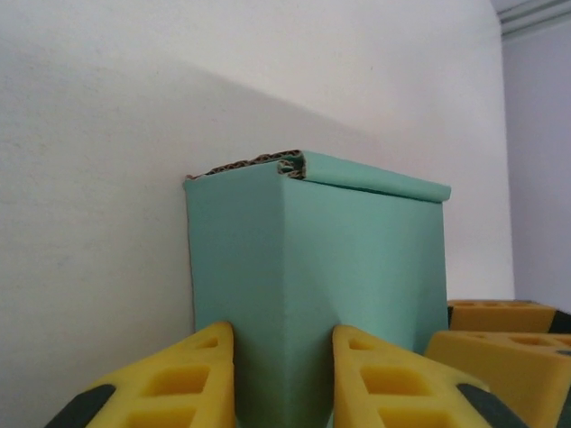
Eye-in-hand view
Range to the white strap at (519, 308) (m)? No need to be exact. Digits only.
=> No white strap in this image
